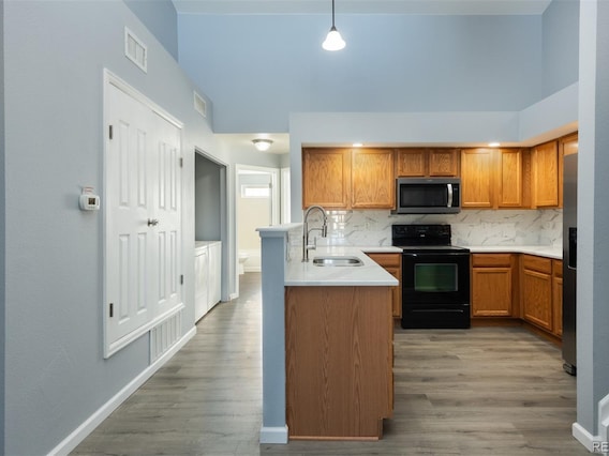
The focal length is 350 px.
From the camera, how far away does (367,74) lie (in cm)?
440

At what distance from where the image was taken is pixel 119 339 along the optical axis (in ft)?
7.59

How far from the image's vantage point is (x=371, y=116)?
13.0 ft

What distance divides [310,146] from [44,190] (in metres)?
2.89

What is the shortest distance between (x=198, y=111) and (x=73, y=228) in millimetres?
2312

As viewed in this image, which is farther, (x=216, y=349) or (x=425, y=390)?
(x=216, y=349)

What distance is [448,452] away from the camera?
5.77 feet

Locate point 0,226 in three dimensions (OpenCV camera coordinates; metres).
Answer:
(-1.26, -0.01, 1.51)

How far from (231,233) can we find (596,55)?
437 cm

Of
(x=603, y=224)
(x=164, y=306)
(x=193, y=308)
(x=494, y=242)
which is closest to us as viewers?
(x=603, y=224)

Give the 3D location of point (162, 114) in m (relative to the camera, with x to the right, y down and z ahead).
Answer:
(-1.15, -0.93, 2.90)

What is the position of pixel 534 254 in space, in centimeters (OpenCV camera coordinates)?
(234, 27, 348)

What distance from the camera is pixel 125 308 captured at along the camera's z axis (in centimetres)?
239

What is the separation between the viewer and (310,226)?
4.57 metres

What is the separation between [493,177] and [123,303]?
4047 millimetres

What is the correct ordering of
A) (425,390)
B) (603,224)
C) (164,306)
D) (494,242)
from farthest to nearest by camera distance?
1. (494,242)
2. (164,306)
3. (425,390)
4. (603,224)

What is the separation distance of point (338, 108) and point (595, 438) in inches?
152

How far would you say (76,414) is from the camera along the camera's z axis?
6.32 feet

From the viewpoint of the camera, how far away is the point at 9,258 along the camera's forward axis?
4.99 ft

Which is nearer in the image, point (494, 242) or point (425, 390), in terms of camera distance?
point (425, 390)

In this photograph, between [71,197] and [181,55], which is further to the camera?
[181,55]

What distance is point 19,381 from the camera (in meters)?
1.57

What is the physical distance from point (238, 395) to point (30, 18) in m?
2.35
